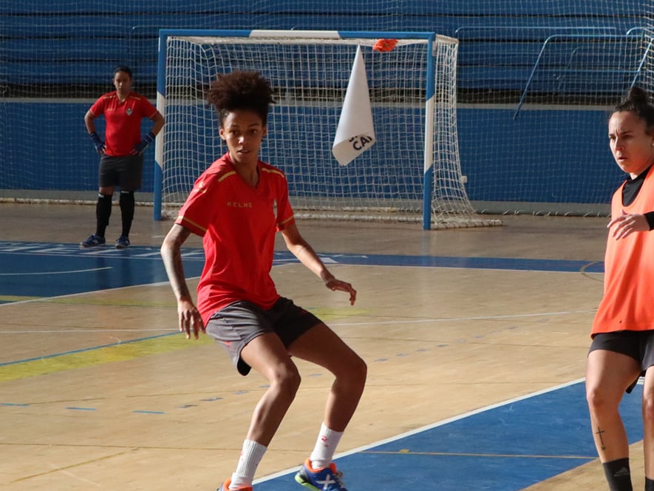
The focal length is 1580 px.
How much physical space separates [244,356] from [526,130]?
1754cm

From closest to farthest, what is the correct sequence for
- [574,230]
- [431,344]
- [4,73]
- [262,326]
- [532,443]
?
[262,326] → [532,443] → [431,344] → [574,230] → [4,73]

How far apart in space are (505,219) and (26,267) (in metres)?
8.52

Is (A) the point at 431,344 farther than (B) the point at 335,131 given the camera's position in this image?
No

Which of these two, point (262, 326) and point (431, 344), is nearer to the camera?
point (262, 326)

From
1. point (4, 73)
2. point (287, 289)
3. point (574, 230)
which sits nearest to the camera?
point (287, 289)

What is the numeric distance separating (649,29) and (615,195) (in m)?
17.5

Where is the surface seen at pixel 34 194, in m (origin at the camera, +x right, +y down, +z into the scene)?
(-4.62, -0.82, 25.79)

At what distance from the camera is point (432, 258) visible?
54.6 feet

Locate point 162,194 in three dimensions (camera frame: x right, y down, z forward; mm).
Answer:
(-2229, -704, 21932)

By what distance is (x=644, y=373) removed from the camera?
18.2ft

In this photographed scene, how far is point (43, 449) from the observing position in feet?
24.3

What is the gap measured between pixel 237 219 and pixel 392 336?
5195 mm

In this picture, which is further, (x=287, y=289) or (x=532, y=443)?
(x=287, y=289)

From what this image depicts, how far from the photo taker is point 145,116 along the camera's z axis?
17.3m

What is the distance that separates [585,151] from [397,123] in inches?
110

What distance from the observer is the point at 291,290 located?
13.9 m

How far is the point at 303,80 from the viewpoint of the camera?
23.8 metres

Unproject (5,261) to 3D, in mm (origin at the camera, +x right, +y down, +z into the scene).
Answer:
(-3205, 154, 16347)

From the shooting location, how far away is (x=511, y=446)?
24.4 ft

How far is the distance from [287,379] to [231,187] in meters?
0.75

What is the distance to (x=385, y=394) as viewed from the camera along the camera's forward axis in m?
8.84

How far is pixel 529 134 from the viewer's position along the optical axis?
2311 cm
